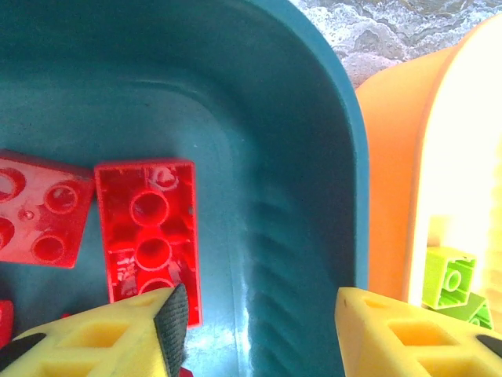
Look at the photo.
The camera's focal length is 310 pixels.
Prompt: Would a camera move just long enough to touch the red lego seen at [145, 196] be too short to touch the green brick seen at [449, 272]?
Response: yes

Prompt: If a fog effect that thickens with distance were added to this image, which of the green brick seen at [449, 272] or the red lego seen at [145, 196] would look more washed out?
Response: the green brick

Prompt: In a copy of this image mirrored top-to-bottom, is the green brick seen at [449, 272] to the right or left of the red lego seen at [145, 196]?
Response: right

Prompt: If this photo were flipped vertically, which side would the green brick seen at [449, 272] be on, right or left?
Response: right

